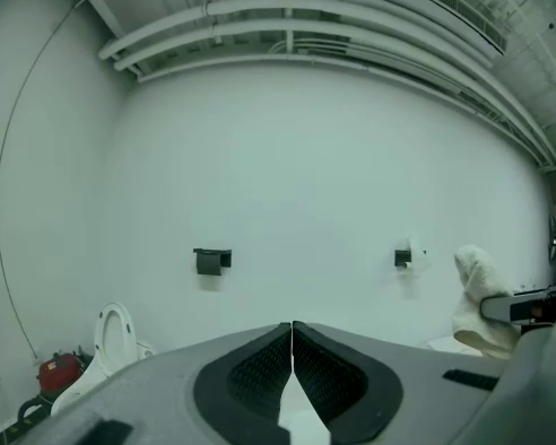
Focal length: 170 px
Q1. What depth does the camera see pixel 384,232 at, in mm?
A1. 904 mm

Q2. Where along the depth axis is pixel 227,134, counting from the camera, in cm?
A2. 100.3 cm

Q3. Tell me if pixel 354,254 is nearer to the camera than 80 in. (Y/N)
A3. Y

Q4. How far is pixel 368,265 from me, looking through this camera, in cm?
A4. 87.9 cm

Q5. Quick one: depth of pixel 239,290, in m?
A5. 0.875 m

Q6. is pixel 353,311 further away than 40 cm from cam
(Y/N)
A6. Y

